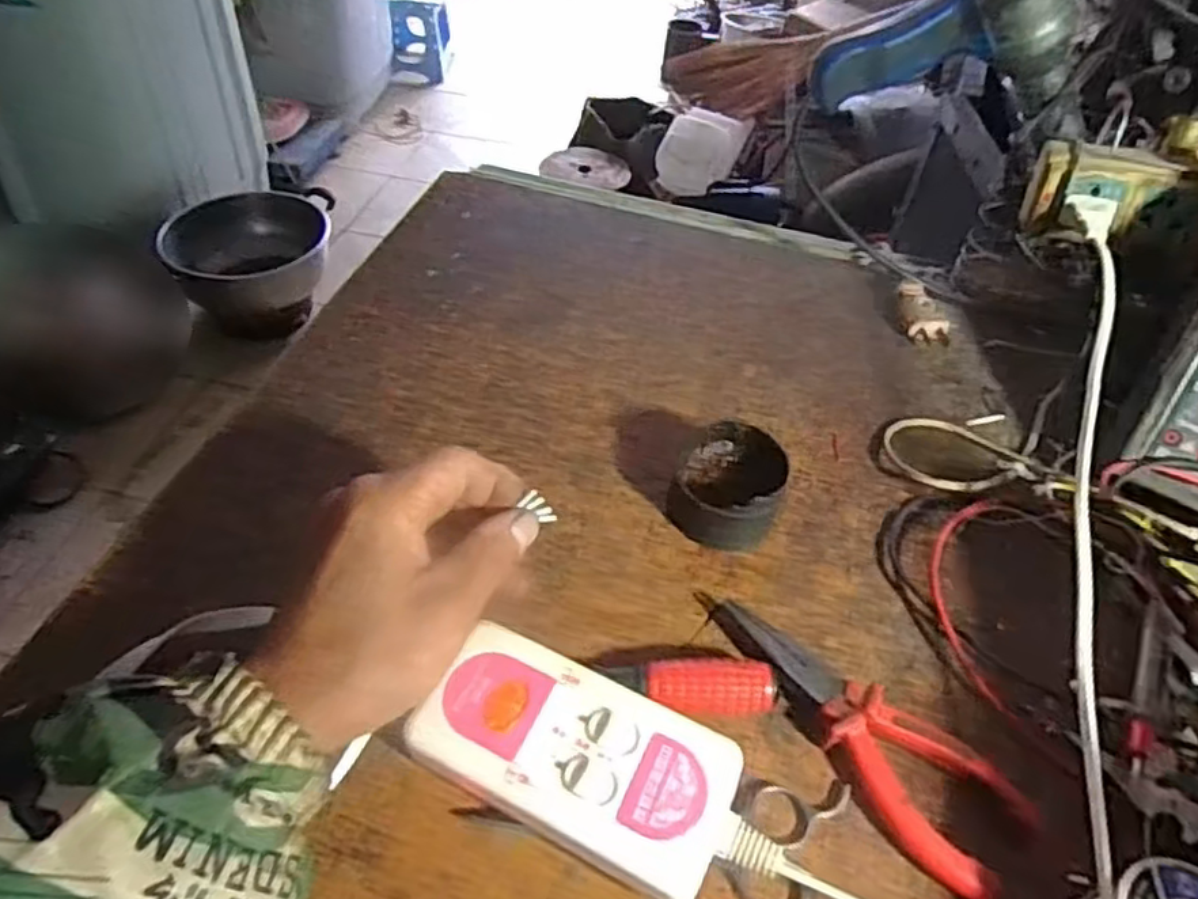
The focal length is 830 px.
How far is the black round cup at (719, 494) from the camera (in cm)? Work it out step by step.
Edge pixels: (759, 427), (700, 545)
Physical size: about 7.0 cm
Apparent size = sqrt((759 - 700)^2 + (545 - 427)^2) = 132 px
Distance from the camera = focal length * physical size / apparent size = 830 * 7.0 / 132 = 44.0 cm
